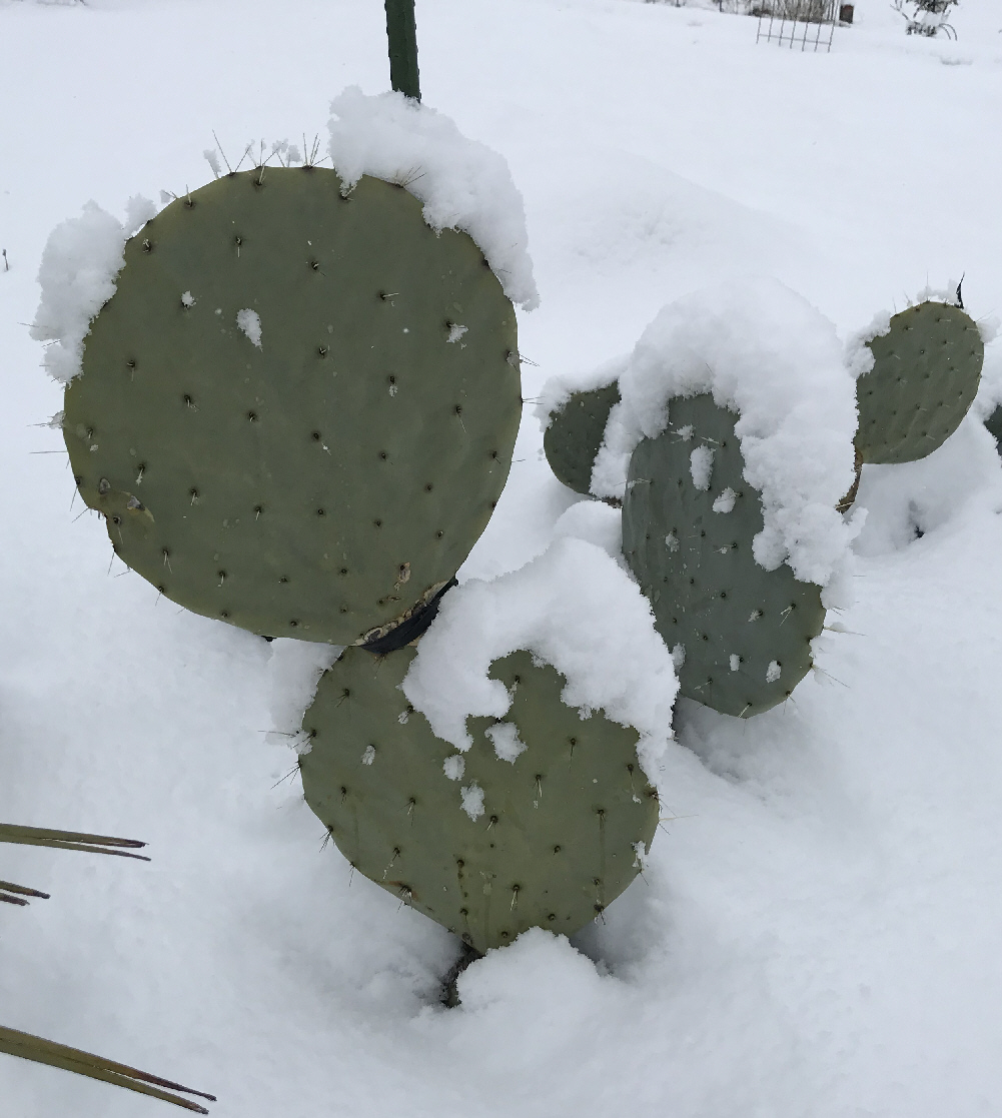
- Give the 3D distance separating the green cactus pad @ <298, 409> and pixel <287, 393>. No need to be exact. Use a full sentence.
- The Euclidean distance from the green cactus pad @ <298, 409> to pixel <287, 393> measures 11mm.
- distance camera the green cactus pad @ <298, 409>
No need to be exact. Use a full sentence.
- As far as I can tell, the green cactus pad @ <298, 409> is 632mm from the camera.
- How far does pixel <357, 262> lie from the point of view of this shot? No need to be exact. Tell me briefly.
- From the viewpoint of this photo, pixel <357, 262> is 610mm away.
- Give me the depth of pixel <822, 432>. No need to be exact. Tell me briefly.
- The z-distance from the camera to pixel <822, 432> is 762mm.
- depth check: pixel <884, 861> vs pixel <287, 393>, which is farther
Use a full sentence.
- Between pixel <884, 861> and pixel <287, 393>, the more distant from the lens is pixel <884, 861>.
